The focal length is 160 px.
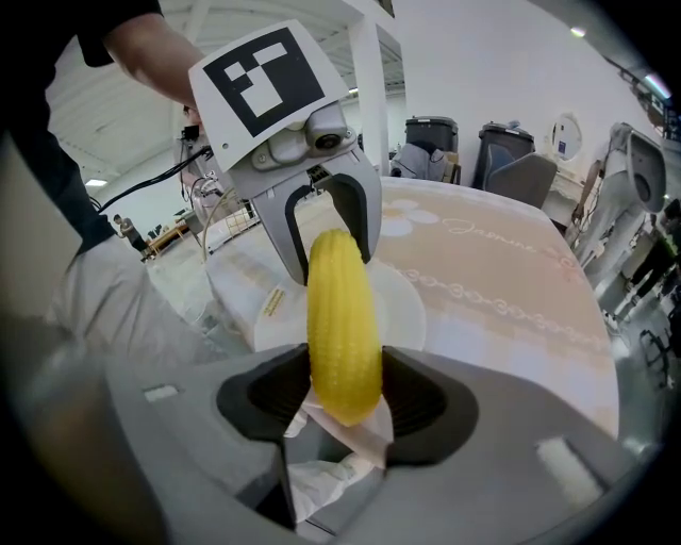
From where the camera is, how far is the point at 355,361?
0.280 ft

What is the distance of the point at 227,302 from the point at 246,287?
3.2cm

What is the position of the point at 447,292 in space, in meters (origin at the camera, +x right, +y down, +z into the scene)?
(0.115, 0.027, 0.162)

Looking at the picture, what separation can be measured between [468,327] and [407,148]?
1.48m

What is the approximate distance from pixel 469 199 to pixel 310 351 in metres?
0.47

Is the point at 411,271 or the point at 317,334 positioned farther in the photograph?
the point at 411,271

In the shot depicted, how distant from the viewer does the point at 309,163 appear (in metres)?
0.12

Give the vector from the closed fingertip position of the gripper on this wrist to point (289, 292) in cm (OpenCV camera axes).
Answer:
(-5.6, -2.6, 6.9)

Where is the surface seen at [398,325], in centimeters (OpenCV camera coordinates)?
(4.7, 5.0, 13.4)

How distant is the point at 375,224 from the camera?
16.4 centimetres

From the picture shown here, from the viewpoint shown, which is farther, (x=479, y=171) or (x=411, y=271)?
(x=479, y=171)

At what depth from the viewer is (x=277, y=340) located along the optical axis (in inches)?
5.30

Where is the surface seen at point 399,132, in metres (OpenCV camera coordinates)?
(1.536, -3.850, 3.609)

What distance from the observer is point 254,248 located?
269 millimetres

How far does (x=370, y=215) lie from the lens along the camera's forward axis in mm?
158

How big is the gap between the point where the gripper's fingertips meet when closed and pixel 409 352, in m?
0.05

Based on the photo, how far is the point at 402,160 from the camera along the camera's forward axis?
111.2 centimetres

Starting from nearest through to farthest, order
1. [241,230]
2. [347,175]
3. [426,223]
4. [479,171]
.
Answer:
1. [347,175]
2. [426,223]
3. [241,230]
4. [479,171]

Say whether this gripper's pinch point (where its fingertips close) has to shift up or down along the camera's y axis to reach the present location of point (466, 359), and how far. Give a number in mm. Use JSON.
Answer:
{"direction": "down", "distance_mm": 24}

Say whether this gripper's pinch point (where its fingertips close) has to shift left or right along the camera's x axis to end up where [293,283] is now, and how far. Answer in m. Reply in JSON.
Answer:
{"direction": "left", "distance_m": 0.054}

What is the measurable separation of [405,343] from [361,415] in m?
0.07

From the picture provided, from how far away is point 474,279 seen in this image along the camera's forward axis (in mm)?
169

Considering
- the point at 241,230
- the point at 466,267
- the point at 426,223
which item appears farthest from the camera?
the point at 241,230

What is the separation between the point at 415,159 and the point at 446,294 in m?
1.44

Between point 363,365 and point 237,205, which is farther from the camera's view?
point 237,205

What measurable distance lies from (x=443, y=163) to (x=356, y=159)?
137.7cm

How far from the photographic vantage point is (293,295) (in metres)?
0.17
